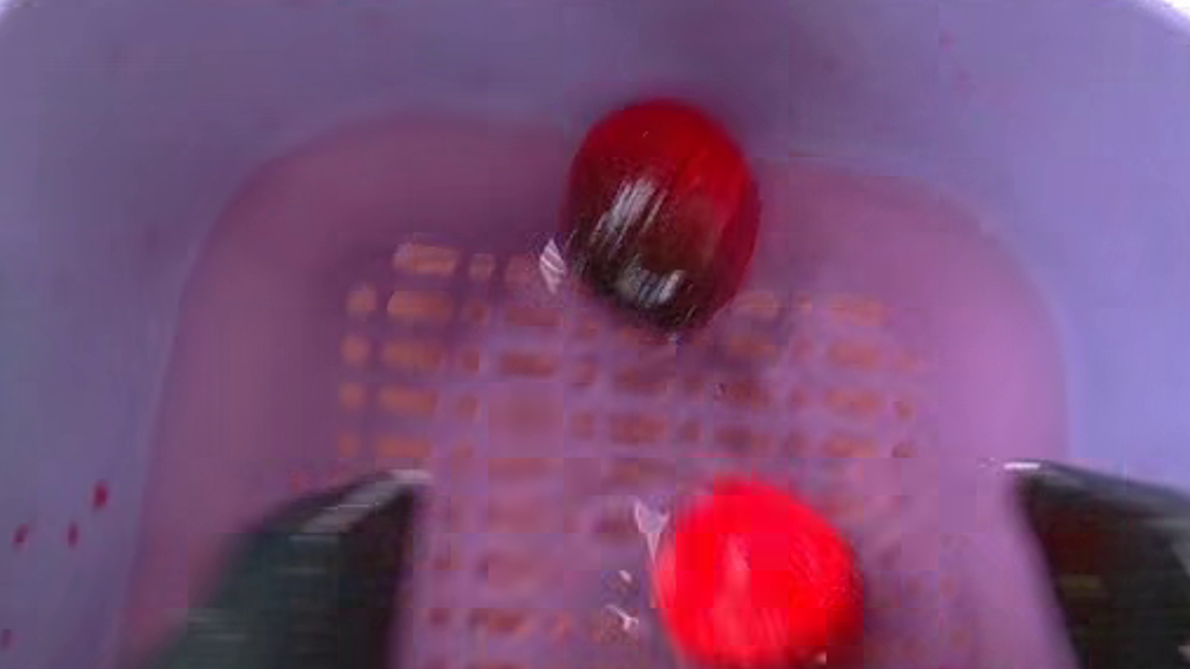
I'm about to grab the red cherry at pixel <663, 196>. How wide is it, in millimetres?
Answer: 28
